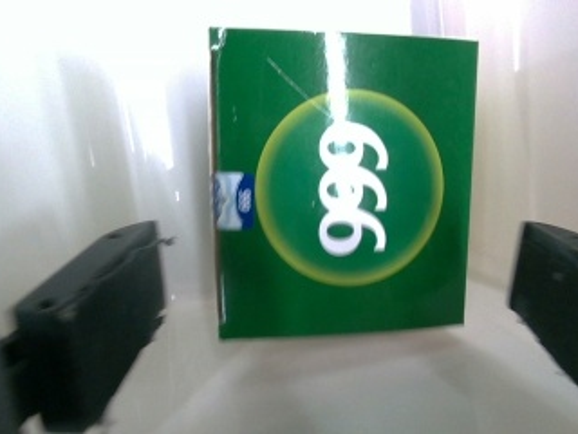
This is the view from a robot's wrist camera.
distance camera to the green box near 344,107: 11.4 cm
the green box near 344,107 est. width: 7.9 cm
